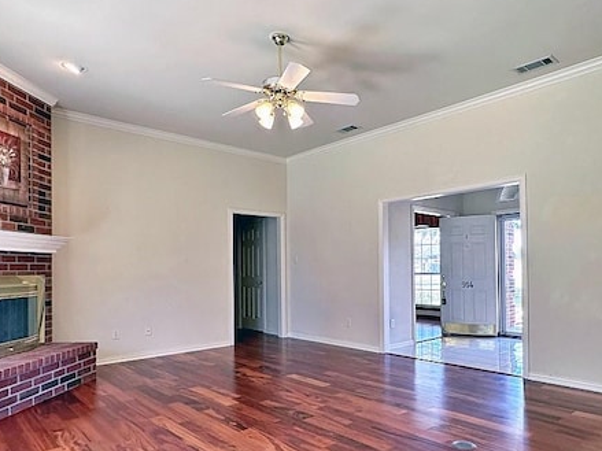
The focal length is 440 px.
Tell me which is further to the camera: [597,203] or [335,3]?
[597,203]

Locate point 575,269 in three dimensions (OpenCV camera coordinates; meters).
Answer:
(2.60, 0.42, 3.98)

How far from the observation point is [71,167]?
552 centimetres

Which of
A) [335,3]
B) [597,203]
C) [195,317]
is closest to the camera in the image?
[335,3]

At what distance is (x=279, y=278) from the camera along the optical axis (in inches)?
293

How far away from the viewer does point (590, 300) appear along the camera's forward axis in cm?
385

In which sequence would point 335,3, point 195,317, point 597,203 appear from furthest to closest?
point 195,317
point 597,203
point 335,3

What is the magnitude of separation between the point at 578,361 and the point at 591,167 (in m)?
1.81

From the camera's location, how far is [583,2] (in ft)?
10.1

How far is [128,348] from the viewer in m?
5.66

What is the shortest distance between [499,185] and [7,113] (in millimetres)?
5011

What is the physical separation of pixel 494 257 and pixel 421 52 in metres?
4.58

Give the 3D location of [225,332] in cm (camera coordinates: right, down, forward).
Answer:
(-111, 161, 655)

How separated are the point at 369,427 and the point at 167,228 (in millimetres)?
4101

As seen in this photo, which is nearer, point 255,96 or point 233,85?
point 233,85

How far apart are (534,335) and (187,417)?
3.37 meters

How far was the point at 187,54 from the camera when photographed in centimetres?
397

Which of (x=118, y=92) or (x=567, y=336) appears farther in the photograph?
(x=118, y=92)

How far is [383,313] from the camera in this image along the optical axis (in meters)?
5.84

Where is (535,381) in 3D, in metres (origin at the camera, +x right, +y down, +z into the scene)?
(2.33, 1.55, 4.10)

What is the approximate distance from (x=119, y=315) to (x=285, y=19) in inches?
161

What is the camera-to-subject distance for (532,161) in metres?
4.39

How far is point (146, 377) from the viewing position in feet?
15.5
